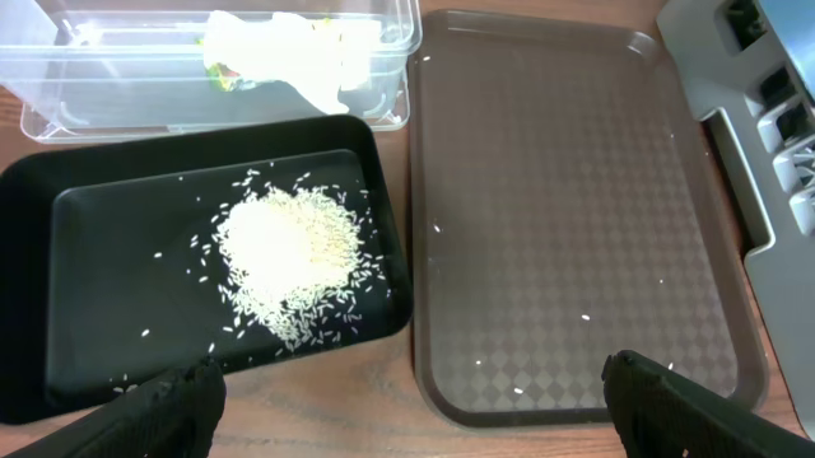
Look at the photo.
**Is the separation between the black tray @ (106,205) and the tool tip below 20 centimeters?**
no

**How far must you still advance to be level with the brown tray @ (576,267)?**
roughly 24.5 centimeters

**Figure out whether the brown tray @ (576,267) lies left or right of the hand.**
right

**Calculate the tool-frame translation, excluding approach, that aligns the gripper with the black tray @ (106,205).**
left: 24.6 centimeters, down: 5.6 centimeters

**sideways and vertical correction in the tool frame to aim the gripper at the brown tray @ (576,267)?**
right: 14.8 centimeters, down: 12.0 centimeters

